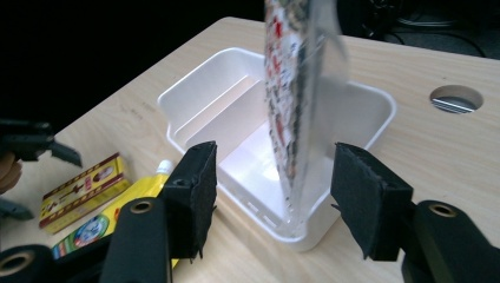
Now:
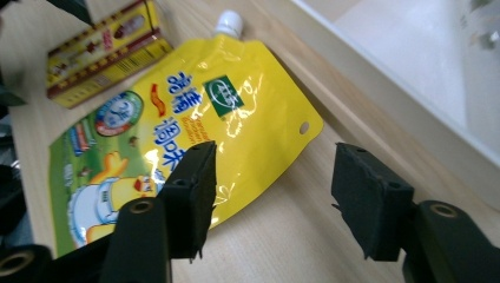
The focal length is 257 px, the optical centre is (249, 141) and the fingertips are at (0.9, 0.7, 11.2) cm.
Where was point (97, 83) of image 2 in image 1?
[77, 212]
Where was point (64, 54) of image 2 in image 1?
[55, 196]
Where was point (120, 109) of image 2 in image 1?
[93, 227]
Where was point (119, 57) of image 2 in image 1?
[95, 193]
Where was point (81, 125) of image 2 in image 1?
[63, 243]
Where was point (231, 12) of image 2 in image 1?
[166, 160]
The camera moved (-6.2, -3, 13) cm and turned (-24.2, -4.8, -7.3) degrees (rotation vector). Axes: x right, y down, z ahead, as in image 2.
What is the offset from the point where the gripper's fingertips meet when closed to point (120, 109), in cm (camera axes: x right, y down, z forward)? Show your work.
In image 1: (93, 227)
Lens distortion: small, but there's too little parallax to triangulate reliably
Depth by eye ≈ 20.4 cm
Right of the camera = (x - centre x) · depth / focal length = (120 - 249) · 20.4 / 257 = -10.2 cm
Down from the camera = (y - centre y) · depth / focal length = (109 - 141) · 20.4 / 257 = -2.5 cm
Offset = (right, down, depth) - fingertips = (-10.2, -2.5, 20.4) - (0.9, 0.7, 11.2) = (-11.1, -3.2, 9.2) cm
Between the fingers? no
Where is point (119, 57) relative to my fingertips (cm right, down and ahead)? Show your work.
In image 1: (95, 193)
Lens distortion: small
With the camera's turn undone = (95, 193) rotated by (24.2, 4.8, 7.3) degrees = (122, 65)
Parallax in y = 65 - 57 = 8 px, too small to triangulate
Depth by eye ≈ 21.7 cm
Right of the camera ≈ -11.1 cm
Down from the camera ≈ -7.2 cm
Offset = (right, down, depth) - fingertips = (-11.1, -7.2, 21.7) - (0.9, 0.7, 11.2) = (-12.0, -7.9, 10.5) cm
Between the fingers? no
